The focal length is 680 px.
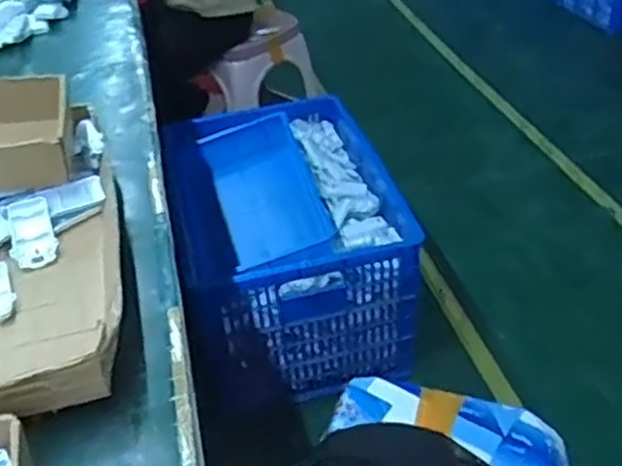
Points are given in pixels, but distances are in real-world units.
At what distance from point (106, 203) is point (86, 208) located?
0.025 m

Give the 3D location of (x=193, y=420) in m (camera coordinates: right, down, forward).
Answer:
(-0.107, 0.171, 0.620)

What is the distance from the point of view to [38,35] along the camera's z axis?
4.475 ft

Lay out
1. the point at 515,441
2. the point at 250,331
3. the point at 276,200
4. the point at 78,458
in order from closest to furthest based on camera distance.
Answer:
the point at 78,458
the point at 515,441
the point at 250,331
the point at 276,200

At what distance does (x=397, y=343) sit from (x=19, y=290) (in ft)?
2.972

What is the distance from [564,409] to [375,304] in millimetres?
500

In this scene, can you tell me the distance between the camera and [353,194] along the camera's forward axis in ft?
5.060

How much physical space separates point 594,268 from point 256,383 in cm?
97.7

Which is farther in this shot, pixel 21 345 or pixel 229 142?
pixel 229 142

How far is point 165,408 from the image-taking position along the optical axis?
24.79 inches

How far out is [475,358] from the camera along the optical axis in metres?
1.570

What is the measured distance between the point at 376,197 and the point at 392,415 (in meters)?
0.706

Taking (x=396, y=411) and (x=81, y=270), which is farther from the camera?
(x=396, y=411)

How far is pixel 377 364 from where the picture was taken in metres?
1.505

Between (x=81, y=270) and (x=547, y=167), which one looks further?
(x=547, y=167)

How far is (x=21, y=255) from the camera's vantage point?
79.3 cm

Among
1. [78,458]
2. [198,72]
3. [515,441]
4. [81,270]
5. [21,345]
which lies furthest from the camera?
[198,72]

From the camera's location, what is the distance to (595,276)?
1.787 m

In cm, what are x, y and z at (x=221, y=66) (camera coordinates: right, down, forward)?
(-24.8, -46.5, 190.0)

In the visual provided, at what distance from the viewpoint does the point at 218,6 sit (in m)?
1.767

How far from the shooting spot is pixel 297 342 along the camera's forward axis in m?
1.393

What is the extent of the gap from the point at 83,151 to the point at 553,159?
1592mm

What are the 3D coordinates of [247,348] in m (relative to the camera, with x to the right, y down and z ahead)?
(-0.126, 0.230, 1.363)
